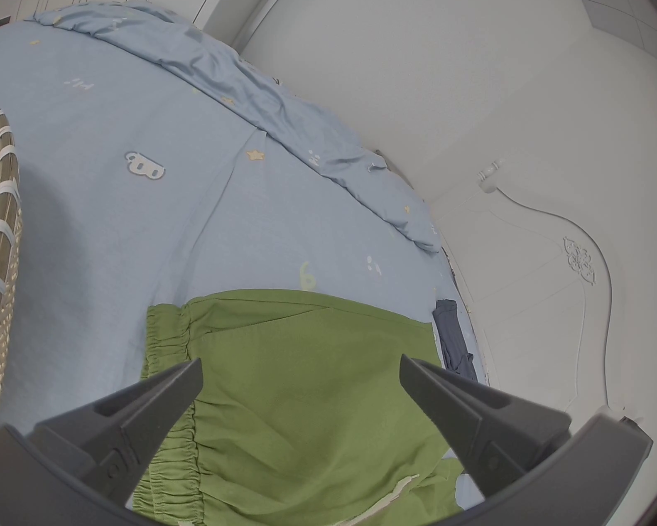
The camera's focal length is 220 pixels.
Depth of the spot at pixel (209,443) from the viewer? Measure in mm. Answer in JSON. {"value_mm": 99}
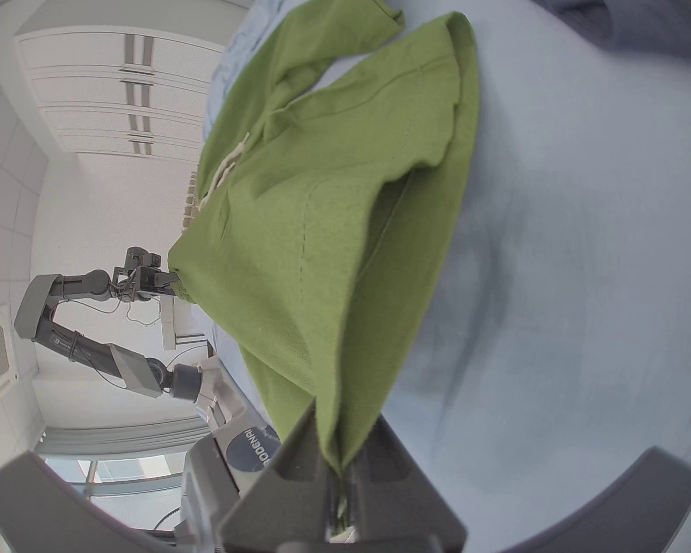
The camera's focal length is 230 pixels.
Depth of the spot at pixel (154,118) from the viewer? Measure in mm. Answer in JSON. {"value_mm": 1181}
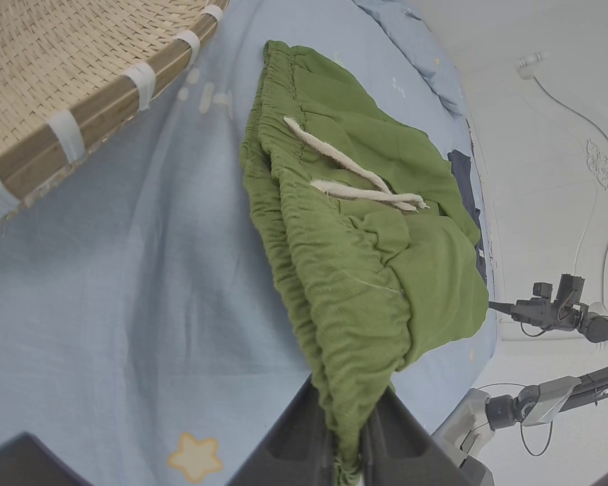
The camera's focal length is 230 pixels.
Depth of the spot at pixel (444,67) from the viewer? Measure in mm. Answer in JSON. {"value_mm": 574}
